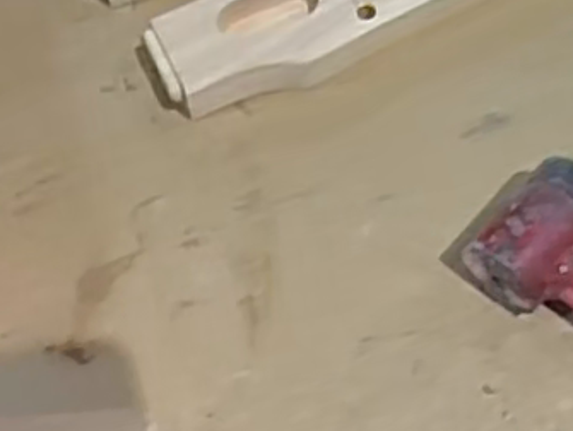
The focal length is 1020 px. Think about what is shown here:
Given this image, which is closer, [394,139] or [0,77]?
[394,139]

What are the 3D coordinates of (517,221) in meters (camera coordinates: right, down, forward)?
(0.108, 0.003, 0.471)

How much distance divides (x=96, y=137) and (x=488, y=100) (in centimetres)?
21.6

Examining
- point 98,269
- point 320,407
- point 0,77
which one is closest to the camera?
point 320,407

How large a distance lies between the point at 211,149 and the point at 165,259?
2.64 inches

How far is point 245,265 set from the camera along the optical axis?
52.4 cm

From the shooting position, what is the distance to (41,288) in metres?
0.53

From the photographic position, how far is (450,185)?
0.53 m

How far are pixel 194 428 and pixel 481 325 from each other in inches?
5.71

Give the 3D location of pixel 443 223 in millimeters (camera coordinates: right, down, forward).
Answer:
(82, 4, 524)

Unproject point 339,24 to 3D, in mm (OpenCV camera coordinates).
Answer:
(29, -105, 557)

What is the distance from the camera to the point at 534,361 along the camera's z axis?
1.583 ft

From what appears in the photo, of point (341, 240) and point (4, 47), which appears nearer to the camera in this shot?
point (341, 240)

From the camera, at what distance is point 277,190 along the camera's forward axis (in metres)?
0.54

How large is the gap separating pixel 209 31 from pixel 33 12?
12.3 cm

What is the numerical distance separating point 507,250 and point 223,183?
161 millimetres

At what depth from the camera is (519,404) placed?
18.64 inches

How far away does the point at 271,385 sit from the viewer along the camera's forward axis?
0.49m

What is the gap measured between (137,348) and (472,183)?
7.45 inches

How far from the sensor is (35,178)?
56.5 cm

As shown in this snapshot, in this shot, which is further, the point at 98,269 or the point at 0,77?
the point at 0,77

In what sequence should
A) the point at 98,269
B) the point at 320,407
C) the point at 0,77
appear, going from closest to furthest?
1. the point at 320,407
2. the point at 98,269
3. the point at 0,77

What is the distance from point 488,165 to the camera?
21.04 inches
